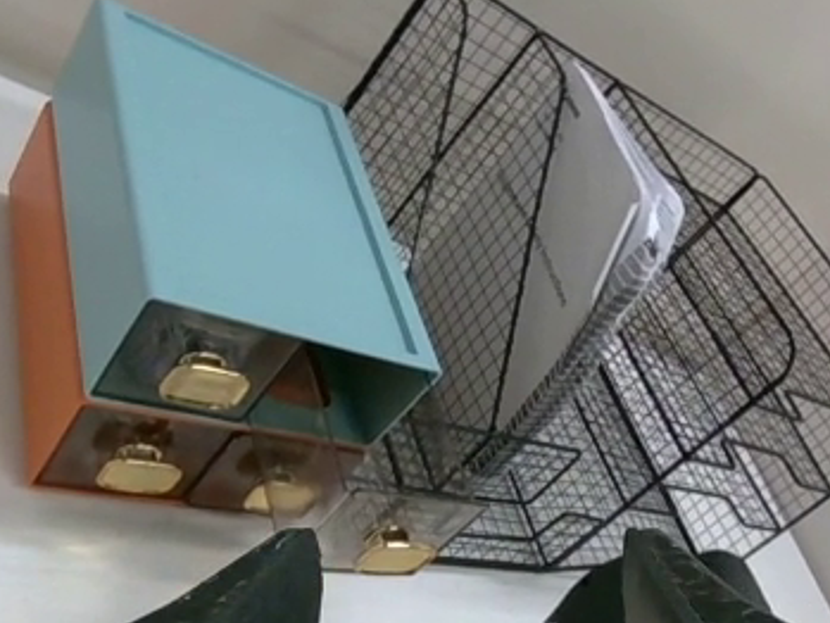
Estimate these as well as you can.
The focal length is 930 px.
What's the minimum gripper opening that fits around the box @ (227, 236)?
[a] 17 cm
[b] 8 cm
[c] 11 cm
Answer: a
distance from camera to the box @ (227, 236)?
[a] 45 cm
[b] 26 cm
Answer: a
